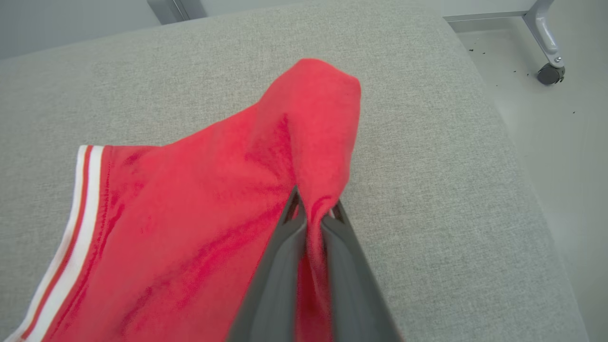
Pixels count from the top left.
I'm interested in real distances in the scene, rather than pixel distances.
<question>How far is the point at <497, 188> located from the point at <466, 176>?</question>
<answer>2.6 cm</answer>
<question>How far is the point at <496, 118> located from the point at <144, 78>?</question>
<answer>33.8 cm</answer>
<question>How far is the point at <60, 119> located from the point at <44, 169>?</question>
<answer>5.1 cm</answer>
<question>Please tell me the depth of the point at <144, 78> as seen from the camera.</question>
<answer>23.0 cm</answer>
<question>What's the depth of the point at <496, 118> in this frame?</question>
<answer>20.7 cm</answer>
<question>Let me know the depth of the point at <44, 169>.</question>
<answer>19.3 cm</answer>
